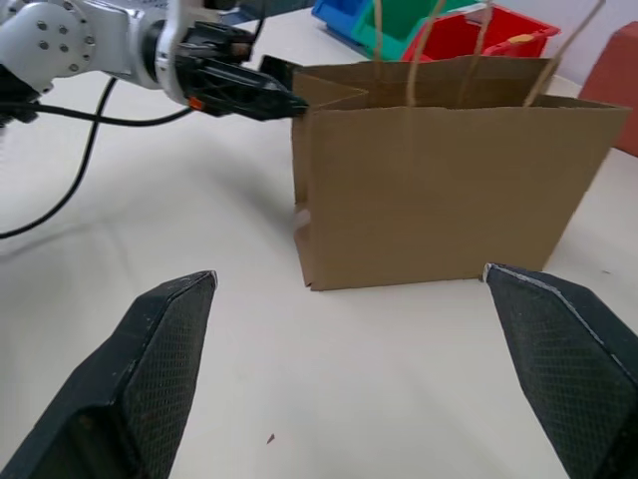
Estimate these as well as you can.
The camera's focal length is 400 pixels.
the surface at [278, 277] z distance from camera ... 31.2 centimetres
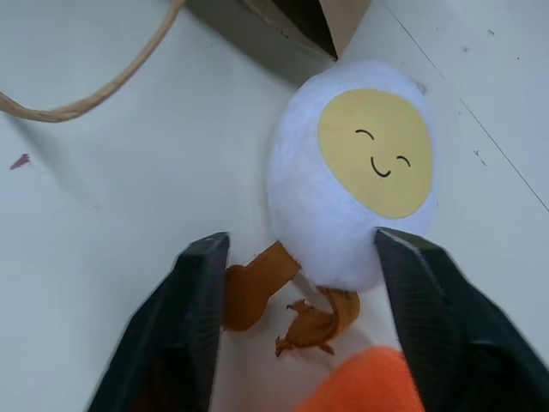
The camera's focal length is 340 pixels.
the surface at [38, 136] z distance from camera ... 11.3 centimetres
